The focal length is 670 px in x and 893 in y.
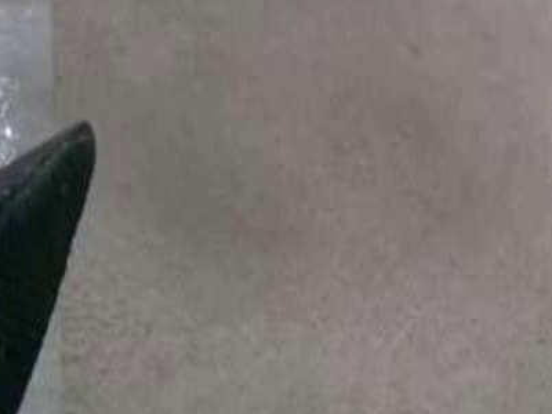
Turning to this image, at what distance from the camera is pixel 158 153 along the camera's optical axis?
386 millimetres

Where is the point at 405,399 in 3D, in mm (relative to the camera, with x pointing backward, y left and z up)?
(-326, -62, -69)

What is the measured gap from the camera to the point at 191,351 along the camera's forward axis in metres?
0.324

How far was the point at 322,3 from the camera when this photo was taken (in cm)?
47.6

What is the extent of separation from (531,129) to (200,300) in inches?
9.41

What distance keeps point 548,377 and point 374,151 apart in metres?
0.139

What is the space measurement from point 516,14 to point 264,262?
0.272 m

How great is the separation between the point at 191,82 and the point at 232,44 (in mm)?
39

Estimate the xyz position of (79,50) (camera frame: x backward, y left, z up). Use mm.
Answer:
(-420, 120, 73)

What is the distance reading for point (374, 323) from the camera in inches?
13.64

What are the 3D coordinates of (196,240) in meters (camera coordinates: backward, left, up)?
(-0.358, 0.041, -0.013)

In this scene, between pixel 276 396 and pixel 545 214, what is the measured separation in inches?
7.54

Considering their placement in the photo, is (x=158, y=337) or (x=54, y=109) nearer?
(x=158, y=337)

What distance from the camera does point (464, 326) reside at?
1.156ft

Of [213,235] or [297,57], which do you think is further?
[297,57]

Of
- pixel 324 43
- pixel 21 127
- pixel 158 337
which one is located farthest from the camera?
pixel 324 43

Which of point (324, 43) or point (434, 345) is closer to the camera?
point (434, 345)

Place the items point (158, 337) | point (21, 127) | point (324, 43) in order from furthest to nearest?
point (324, 43)
point (21, 127)
point (158, 337)

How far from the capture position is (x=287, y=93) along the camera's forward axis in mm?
425

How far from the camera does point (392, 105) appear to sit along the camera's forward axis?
430 millimetres

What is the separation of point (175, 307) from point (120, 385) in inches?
1.55

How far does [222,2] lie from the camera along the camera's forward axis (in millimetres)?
465

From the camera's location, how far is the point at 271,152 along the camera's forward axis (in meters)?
0.399
